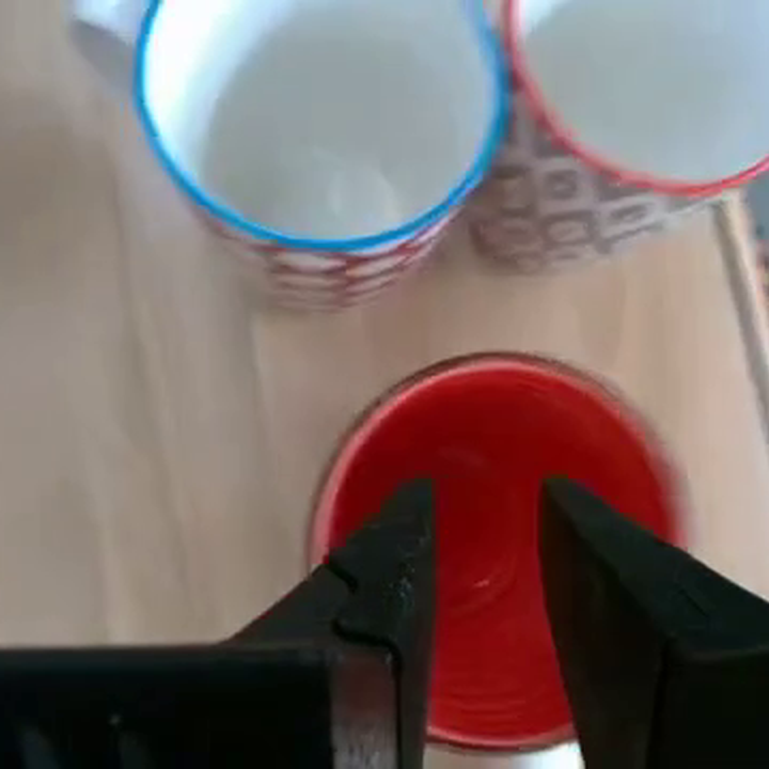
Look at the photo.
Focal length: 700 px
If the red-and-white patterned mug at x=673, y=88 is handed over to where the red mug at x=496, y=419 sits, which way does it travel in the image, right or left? left
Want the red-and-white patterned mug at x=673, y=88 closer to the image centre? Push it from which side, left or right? right
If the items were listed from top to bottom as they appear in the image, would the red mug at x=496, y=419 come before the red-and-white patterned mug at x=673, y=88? no
